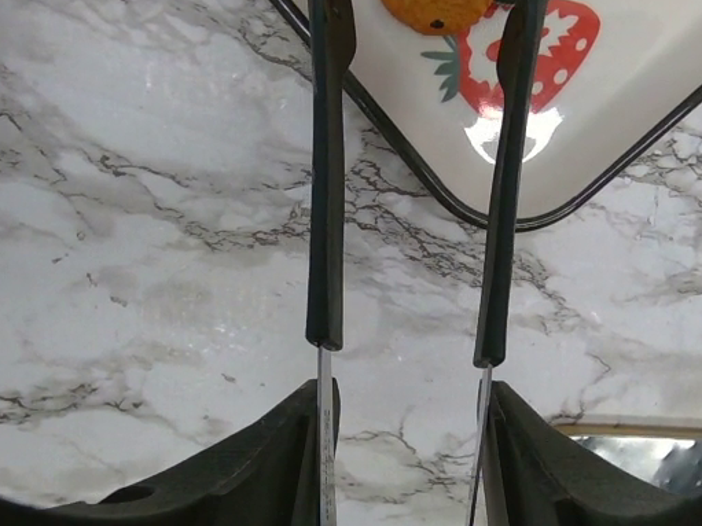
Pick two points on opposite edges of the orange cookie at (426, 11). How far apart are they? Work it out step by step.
Physical size: about 3.3 cm
Endpoints: (390, 11), (485, 11)
Size in pixels = 485 - 390 = 95 px
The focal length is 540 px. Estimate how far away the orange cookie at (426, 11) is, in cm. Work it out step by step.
Distance = focal length * physical size / size in pixels = 540 * 3.3 / 95 = 18.8 cm
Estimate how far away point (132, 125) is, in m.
0.20
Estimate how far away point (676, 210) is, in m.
0.25
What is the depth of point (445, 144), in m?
0.21
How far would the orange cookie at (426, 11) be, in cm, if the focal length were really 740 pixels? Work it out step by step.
Distance = focal length * physical size / size in pixels = 740 * 3.3 / 95 = 25.7 cm
